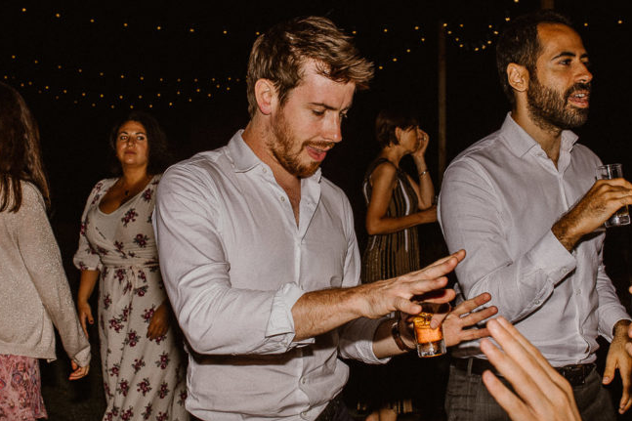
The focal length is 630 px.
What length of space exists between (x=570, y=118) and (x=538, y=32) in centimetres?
35

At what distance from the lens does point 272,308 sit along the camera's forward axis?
1455mm

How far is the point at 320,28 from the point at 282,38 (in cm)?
12

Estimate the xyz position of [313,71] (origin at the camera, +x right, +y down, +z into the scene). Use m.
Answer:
(-0.01, -0.40, 1.80)

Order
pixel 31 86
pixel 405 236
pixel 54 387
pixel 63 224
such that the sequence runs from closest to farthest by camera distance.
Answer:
pixel 405 236 → pixel 54 387 → pixel 31 86 → pixel 63 224

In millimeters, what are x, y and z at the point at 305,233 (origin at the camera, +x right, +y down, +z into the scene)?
(-32, 70, 1942)

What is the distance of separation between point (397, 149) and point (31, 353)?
2.66 m

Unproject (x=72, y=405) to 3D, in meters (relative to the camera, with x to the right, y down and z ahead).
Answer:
(-1.91, 1.53, 5.11)

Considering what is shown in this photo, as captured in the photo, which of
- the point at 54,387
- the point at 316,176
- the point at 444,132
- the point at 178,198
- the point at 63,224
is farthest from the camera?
the point at 63,224

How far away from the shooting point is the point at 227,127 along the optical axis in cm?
1221

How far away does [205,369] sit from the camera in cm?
183

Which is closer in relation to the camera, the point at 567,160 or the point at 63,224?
the point at 567,160

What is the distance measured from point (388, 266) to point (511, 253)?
2.23 meters

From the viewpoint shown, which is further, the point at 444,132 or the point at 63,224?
the point at 63,224

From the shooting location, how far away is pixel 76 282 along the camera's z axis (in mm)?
9474

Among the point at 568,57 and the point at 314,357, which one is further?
the point at 568,57

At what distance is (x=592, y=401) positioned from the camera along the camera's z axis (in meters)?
2.19

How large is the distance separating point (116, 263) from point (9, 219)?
114 cm

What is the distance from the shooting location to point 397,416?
4.13 m

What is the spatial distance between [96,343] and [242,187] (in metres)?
5.30

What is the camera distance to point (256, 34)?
10.0 m

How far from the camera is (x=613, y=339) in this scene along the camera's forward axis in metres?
2.05

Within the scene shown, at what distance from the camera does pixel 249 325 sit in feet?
4.77
